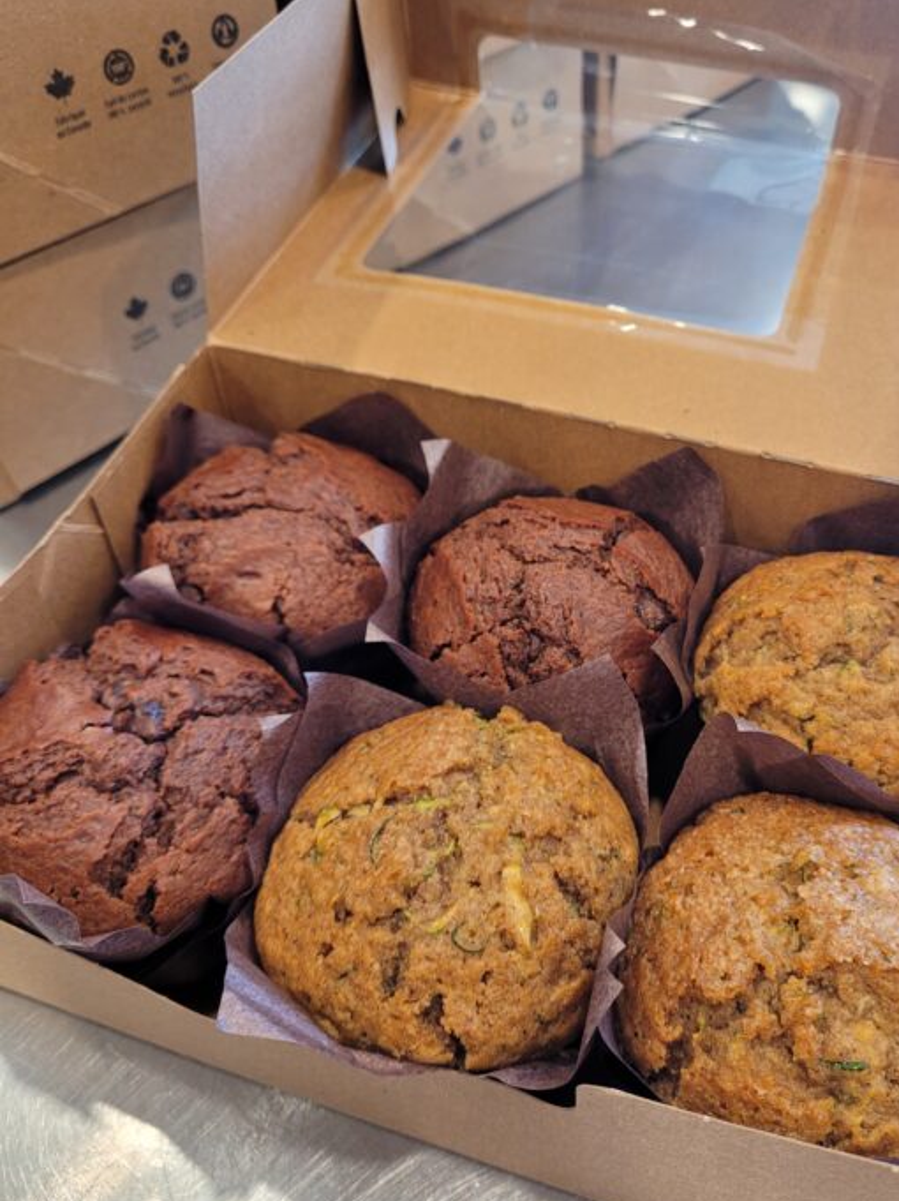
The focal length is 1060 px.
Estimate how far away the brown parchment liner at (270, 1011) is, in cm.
26.1
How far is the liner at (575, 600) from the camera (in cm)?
32.7
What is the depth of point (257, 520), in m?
0.308
